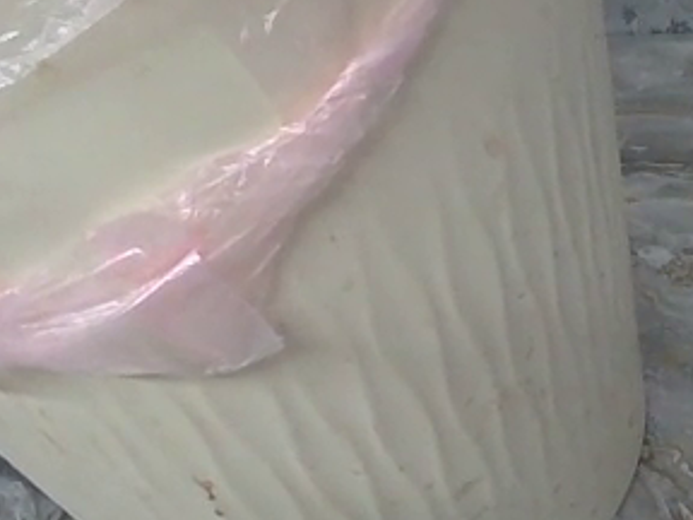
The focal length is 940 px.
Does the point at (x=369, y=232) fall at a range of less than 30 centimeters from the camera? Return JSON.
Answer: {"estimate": true}
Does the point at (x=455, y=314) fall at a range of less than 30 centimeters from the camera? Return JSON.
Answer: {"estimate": true}
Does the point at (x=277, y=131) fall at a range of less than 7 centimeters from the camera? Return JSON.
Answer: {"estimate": false}
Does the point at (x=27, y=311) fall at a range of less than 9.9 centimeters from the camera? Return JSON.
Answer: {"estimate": false}
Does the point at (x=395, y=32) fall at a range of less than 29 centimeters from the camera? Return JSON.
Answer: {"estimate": true}
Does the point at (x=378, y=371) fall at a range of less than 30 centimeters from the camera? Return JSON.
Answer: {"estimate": true}
